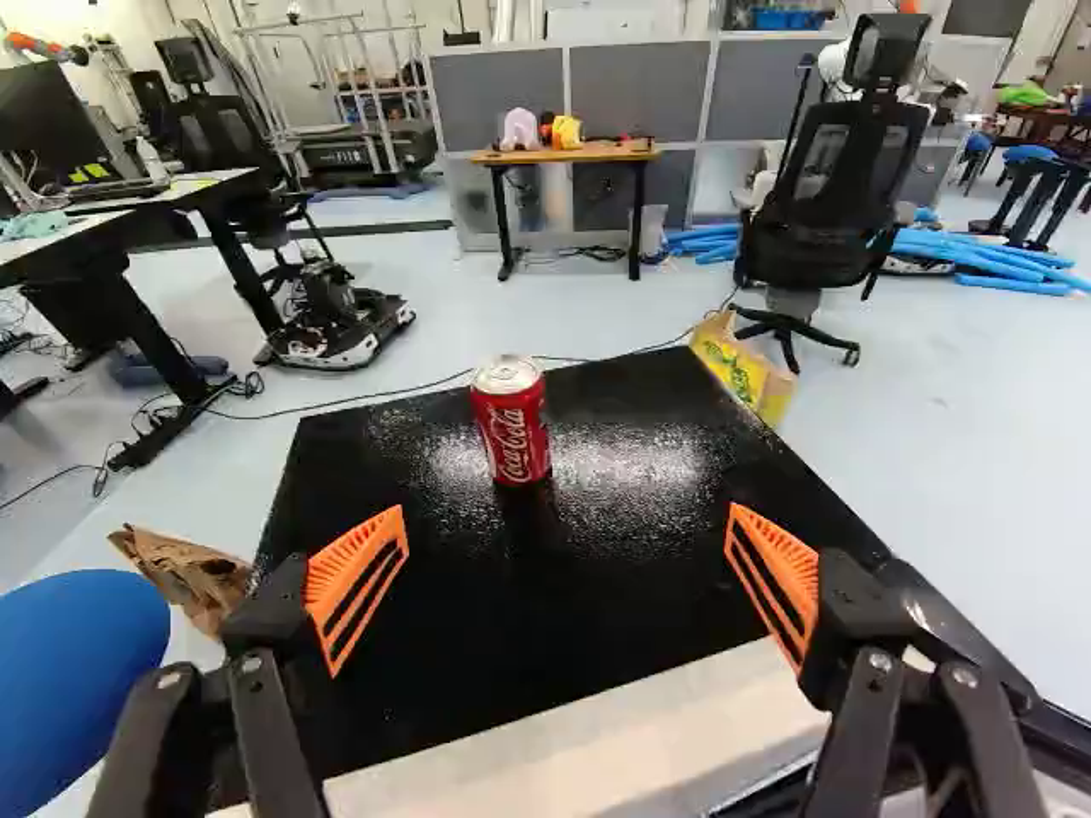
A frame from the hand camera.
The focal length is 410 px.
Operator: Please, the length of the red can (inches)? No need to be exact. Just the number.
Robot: 4
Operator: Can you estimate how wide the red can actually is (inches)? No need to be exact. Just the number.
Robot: 2
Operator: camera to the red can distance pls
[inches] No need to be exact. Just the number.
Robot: 12
